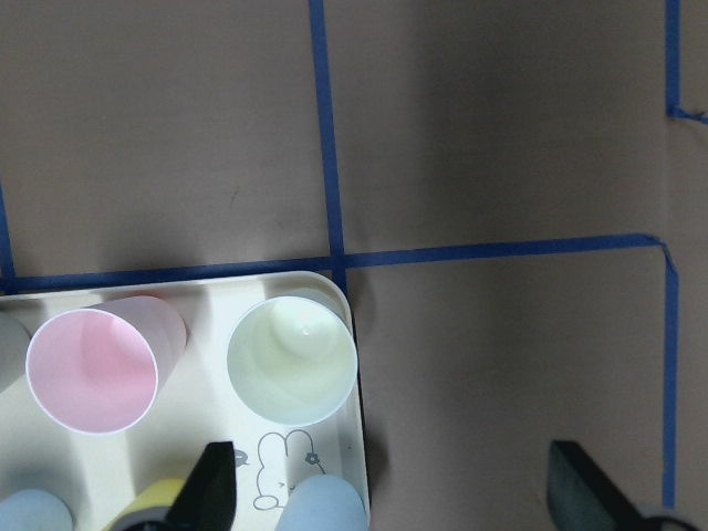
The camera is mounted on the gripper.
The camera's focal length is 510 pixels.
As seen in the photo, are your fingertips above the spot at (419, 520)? yes
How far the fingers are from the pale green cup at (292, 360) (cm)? approximately 22.6 centimetres
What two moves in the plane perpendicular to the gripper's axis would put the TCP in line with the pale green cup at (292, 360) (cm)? left by 6.1 centimetres, down by 3.5 centimetres
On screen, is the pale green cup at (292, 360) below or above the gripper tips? above
